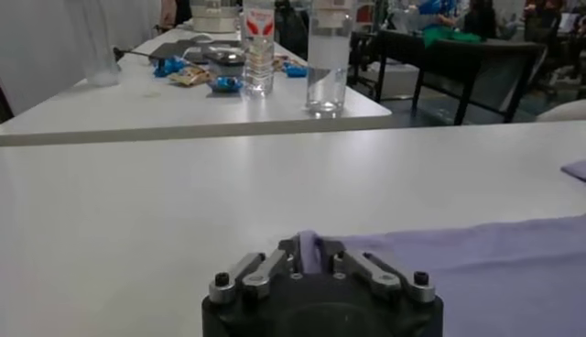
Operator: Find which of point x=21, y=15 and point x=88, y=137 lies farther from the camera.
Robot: Point x=21, y=15, I'd say.
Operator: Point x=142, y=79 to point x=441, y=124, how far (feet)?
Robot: Roughly 9.1 ft in a straight line.
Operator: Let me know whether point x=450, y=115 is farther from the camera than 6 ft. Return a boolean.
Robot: true
